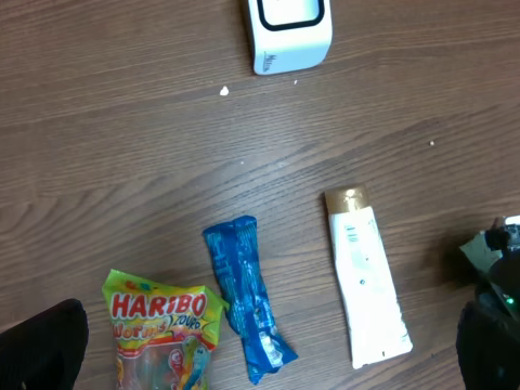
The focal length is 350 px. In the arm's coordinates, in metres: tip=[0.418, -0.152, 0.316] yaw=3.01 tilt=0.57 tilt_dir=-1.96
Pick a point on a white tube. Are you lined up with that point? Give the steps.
White tube: at (379, 337)
Going straight down, the gripper lands at: (223, 252)
Error right in the image: about 0.185 m
Error up in the image: about -0.102 m
Image right, in the arm's axes = (cos(yaw), sin(yaw)) = (cos(3.01), sin(3.01)) = (-0.991, 0.131)
Image up, in the arm's axes = (-sin(yaw), cos(yaw)) = (-0.131, -0.991)
Move = error right * image right + error up * image up = 0.185 * (-0.991, 0.131) + (-0.102) * (-0.131, -0.991) = (-0.170, 0.125) m
New position = tip + move = (0.418, -0.152) + (-0.170, 0.125) = (0.248, -0.027) m
Distance to move = sqrt((-0.170)^2 + 0.125^2) = 0.211 m
Lined up (within 0.02 m)? 0.211 >= 0.02, so no
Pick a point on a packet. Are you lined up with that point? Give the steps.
Packet: at (165, 315)
Going straight down, the gripper lands at: (223, 252)
Error right in the image: about -0.059 m
Error up in the image: about -0.065 m
Image right, in the arm's axes = (cos(yaw), sin(yaw)) = (cos(3.01), sin(3.01)) = (-0.991, 0.131)
Image up, in the arm's axes = (-sin(yaw), cos(yaw)) = (-0.131, -0.991)
Move = error right * image right + error up * image up = -0.059 * (-0.991, 0.131) + (-0.065) * (-0.131, -0.991) = (0.067, 0.057) m
New position = tip + move = (0.418, -0.152) + (0.067, 0.057) = (0.485, -0.095) m
Distance to move = sqrt(0.067^2 + 0.057^2) = 0.088 m
Lined up (within 0.02 m)? 0.088 >= 0.02, so no
